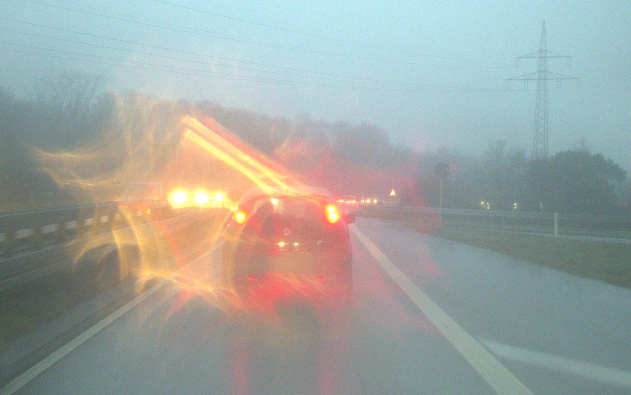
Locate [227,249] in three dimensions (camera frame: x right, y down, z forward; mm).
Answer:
(-988, 634, 12939)

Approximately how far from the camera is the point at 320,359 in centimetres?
1276

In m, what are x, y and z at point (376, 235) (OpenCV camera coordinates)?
(0.73, 0.48, 13.02)

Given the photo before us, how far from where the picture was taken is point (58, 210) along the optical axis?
2454 inches

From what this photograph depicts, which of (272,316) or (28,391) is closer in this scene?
(28,391)

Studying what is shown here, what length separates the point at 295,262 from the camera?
42.2ft

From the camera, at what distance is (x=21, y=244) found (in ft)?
42.0

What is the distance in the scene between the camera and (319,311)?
12882 millimetres

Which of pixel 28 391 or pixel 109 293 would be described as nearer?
pixel 28 391

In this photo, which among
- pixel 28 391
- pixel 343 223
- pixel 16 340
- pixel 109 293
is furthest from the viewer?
pixel 109 293

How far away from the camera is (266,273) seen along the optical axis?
1287cm

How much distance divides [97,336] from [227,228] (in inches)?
96.0

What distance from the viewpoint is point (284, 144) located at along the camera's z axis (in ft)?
42.7

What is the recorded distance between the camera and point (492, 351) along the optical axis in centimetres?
1019

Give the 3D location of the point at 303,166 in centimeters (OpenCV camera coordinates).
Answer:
(-11, -30, 1288)

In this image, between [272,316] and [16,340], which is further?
[272,316]

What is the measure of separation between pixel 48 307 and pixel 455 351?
460cm

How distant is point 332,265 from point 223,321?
1.38 meters

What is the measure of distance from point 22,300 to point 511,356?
5663 millimetres

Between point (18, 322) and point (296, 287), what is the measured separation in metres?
3.48

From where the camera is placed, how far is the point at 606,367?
9.52 m

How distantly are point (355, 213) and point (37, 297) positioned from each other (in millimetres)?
3693

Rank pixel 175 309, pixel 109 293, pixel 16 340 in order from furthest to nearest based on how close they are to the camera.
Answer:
pixel 109 293 → pixel 175 309 → pixel 16 340
